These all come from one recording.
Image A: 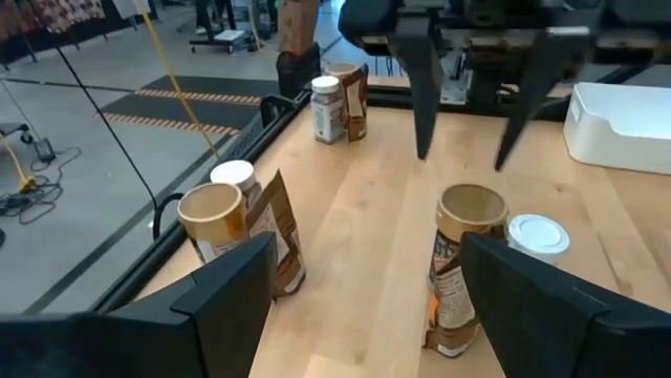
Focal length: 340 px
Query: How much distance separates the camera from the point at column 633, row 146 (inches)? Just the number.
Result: 18.8
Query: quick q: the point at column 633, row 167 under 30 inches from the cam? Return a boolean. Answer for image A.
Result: True
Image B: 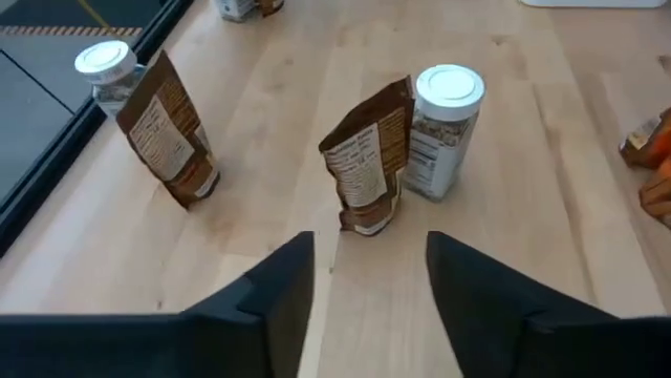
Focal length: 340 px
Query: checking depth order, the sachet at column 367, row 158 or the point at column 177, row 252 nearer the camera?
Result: sachet at column 367, row 158
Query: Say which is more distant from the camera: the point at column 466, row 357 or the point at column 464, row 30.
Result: point at column 464, row 30
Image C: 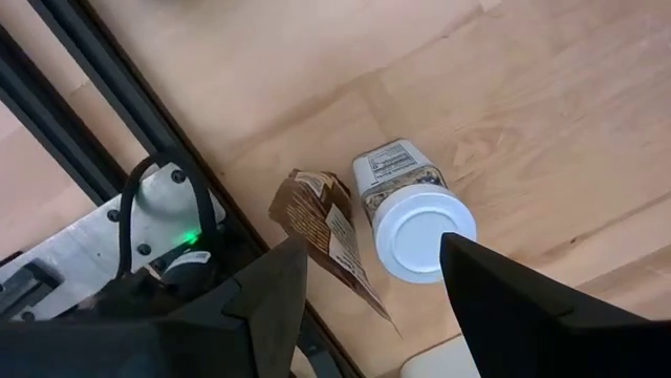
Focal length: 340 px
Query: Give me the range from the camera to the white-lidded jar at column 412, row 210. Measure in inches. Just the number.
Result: 5.7
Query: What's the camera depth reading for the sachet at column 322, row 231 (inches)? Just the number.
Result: 6.1
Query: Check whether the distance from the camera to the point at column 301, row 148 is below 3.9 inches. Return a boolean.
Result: False
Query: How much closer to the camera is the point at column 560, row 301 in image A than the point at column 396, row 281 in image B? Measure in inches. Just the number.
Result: 7.6
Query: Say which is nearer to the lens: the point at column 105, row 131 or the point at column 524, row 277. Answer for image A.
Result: point at column 524, row 277
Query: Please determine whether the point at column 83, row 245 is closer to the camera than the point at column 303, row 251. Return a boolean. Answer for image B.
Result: False
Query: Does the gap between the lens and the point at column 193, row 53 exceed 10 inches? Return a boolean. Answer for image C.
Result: False
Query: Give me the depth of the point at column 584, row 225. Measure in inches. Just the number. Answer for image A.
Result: 16.4
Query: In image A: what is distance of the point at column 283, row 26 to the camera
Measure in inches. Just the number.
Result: 99.0
